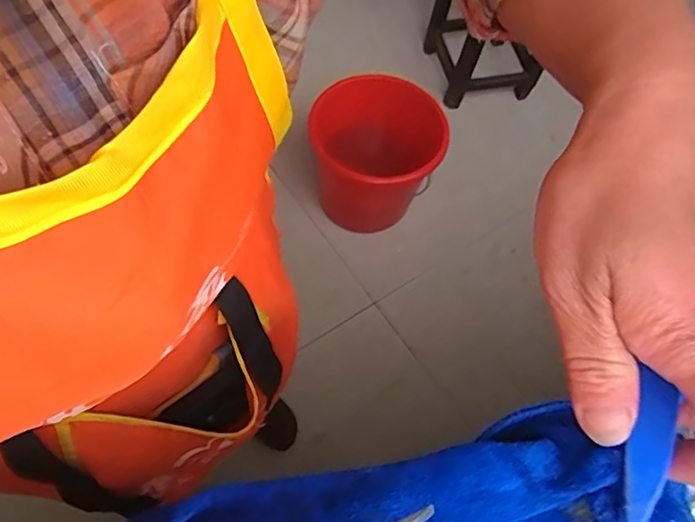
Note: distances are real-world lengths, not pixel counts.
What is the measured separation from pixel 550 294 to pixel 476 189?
53.27 inches

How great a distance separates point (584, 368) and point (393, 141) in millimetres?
1176

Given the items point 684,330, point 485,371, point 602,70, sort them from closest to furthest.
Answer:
point 684,330, point 602,70, point 485,371

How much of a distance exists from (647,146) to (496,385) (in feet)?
3.80

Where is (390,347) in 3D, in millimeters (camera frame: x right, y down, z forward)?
(98, 200, 1342)

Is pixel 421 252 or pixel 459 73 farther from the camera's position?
pixel 459 73

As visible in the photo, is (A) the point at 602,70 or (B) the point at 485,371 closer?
(A) the point at 602,70

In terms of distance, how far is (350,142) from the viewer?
1.38 metres

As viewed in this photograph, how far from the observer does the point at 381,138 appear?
4.424ft

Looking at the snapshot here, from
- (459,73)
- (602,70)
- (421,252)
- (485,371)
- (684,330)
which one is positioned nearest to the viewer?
(684,330)

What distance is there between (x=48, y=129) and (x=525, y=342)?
4.131 feet

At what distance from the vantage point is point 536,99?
1.62 meters

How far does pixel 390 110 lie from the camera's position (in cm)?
132.0

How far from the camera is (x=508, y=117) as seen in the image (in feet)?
5.33

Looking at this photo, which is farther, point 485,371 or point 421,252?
point 421,252

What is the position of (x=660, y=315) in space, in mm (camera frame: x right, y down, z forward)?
(98, 17, 190)

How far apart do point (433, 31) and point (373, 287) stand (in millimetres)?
770

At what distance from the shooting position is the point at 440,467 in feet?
0.89

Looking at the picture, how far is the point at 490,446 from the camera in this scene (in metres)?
0.27

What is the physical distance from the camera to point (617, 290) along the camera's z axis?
0.635 feet

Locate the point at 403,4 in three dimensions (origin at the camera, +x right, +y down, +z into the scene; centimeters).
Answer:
(16.0, -74.6, 170.4)

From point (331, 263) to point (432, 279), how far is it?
24.4cm

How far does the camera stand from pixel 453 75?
1591 millimetres
